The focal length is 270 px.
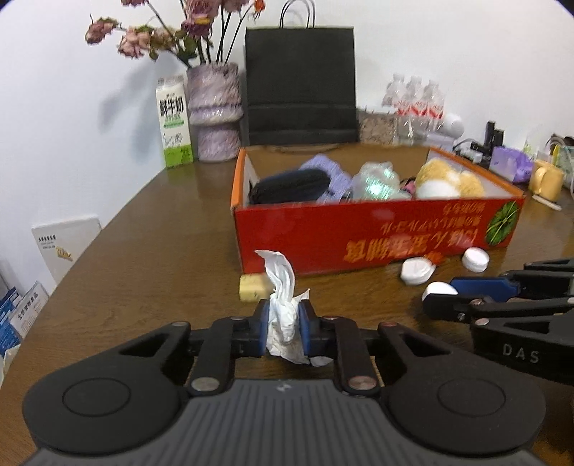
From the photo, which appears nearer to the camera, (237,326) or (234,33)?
(237,326)

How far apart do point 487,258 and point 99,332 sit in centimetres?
38.4

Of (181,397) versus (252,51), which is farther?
(252,51)

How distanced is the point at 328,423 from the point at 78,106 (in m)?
0.978

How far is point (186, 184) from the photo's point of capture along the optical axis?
49.6cm

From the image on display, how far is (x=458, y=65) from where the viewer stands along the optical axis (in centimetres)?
59.0

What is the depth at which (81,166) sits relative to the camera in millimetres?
687

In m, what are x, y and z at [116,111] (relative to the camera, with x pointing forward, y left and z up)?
(0.620, 0.507, 0.386)

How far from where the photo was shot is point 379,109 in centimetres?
57.5

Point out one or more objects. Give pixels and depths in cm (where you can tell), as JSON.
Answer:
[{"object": "red box", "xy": [359, 233], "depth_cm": 21.5}, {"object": "crumpled tissue", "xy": [283, 305]}]

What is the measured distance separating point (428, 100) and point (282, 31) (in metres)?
0.462

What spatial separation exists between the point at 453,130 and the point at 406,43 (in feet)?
0.981

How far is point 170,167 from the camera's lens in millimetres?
621

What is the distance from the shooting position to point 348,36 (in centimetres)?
47.6

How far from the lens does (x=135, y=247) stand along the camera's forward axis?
0.298 meters

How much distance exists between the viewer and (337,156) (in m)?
0.412

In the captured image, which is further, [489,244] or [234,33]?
[234,33]

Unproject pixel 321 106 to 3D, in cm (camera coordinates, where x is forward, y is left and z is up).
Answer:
(57.2, -8.4, 31.3)
